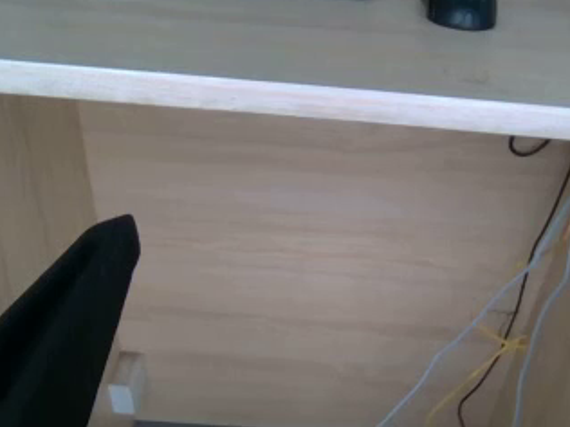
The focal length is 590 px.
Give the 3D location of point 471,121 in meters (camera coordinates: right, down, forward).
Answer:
(0.100, -0.049, 0.316)

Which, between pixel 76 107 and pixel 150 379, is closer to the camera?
pixel 76 107

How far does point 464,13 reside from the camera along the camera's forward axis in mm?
415

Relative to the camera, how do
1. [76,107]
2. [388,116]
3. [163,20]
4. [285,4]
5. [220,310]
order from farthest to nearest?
[220,310] > [76,107] > [285,4] > [163,20] > [388,116]

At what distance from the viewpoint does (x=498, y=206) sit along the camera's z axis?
863mm

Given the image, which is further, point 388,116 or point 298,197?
point 298,197

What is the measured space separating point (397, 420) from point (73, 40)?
1008 mm

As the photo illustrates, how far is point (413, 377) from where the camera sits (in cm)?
108.6

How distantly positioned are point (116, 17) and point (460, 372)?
889mm

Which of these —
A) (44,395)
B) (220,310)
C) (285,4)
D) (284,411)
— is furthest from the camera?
(284,411)

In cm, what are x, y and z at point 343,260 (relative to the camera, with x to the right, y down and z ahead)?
(9.2, 7.7, 94.0)

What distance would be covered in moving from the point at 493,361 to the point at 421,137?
466 mm

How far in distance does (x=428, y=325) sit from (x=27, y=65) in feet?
2.726

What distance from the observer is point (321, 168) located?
84.9cm

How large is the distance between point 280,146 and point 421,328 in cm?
42.4

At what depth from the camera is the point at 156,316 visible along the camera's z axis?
3.413 feet

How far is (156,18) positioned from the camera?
1.323 feet

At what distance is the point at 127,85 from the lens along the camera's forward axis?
0.322 metres

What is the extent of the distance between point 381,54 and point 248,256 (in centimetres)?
61.9

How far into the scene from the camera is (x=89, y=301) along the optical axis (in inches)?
4.09

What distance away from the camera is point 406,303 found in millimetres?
983

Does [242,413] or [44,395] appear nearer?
[44,395]

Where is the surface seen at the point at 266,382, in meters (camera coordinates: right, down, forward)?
(-0.039, 0.330, 1.125)
